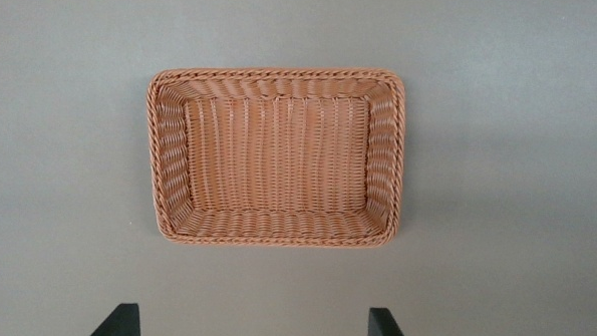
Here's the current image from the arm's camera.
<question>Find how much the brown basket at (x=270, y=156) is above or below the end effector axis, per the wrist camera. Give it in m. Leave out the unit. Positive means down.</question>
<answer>-0.062</answer>
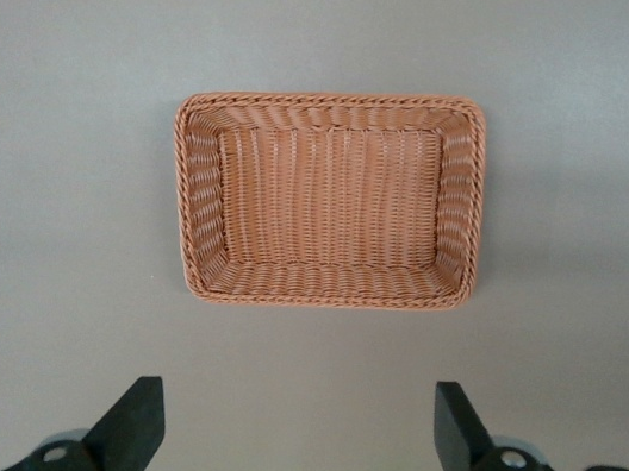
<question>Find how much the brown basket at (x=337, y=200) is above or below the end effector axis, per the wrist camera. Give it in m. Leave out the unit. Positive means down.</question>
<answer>-0.065</answer>
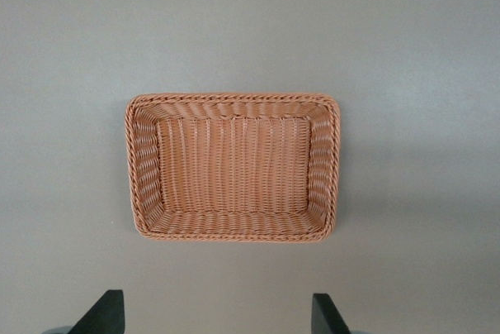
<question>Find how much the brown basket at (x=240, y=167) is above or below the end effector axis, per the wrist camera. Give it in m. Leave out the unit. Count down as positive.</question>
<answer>-0.065</answer>
